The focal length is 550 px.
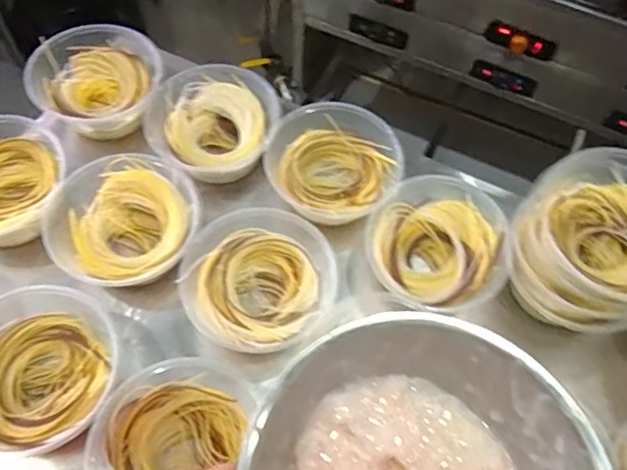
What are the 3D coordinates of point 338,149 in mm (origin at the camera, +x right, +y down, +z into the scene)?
(33, -113, 731)

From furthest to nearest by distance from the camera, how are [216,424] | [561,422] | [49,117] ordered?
1. [49,117]
2. [216,424]
3. [561,422]

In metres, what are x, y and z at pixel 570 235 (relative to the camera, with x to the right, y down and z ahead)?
(0.262, 0.001, 0.565)

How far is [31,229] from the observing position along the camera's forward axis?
66.6cm

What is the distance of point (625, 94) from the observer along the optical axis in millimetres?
1089

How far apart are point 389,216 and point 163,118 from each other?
32.7 centimetres

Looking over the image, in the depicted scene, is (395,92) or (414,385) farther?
(395,92)

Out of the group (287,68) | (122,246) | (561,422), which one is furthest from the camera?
(287,68)

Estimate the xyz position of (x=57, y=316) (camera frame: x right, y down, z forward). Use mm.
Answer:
(-273, 87, 590)

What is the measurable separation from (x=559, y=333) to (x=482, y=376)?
23.2cm

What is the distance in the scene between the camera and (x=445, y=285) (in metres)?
0.65

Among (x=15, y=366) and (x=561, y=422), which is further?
(x=15, y=366)

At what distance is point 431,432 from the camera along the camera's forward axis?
0.49m

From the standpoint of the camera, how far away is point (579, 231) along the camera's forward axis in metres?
0.58

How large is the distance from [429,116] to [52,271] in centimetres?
142.9

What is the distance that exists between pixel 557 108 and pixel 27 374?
1093 millimetres

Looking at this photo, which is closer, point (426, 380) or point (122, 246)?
point (426, 380)

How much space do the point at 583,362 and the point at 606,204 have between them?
0.19 m

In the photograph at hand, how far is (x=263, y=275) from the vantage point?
0.66 metres

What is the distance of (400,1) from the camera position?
3.722ft

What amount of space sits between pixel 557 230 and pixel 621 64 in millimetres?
663

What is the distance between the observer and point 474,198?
2.132ft

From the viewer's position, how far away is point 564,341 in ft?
2.17
